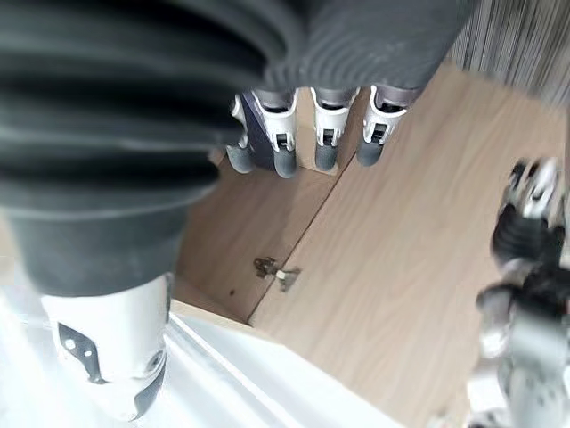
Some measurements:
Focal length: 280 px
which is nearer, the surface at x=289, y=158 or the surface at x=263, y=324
The surface at x=289, y=158
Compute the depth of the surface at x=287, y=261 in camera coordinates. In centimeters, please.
59.6 cm
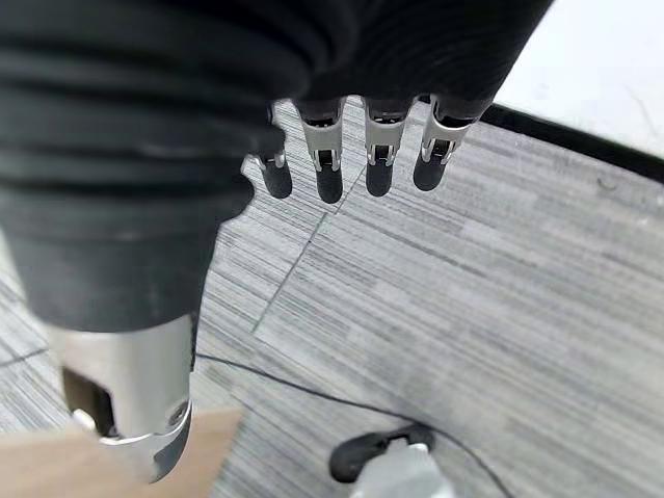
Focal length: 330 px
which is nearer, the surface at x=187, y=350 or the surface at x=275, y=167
The surface at x=187, y=350
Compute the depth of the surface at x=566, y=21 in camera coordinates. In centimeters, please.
53.4 cm
